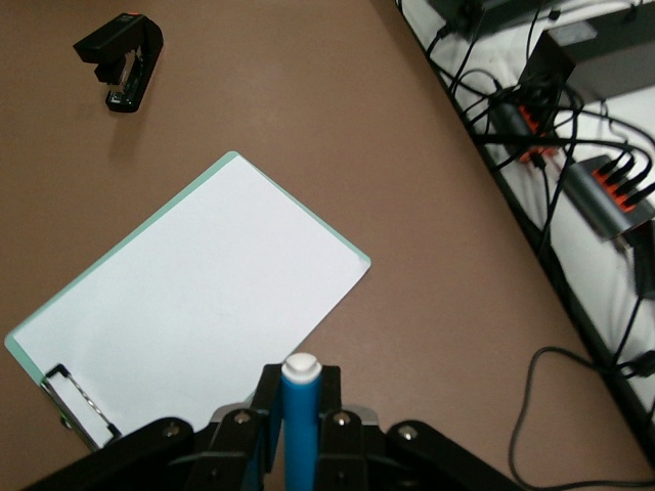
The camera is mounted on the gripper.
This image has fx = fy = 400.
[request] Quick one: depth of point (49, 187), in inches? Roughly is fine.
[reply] 18 inches
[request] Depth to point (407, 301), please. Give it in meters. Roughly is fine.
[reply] 0.41 meters
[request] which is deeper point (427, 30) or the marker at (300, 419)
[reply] Point (427, 30)
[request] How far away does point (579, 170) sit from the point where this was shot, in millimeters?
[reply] 456 millimeters
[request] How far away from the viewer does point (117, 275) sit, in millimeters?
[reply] 414 millimeters
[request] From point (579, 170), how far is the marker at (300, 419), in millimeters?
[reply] 460 millimeters
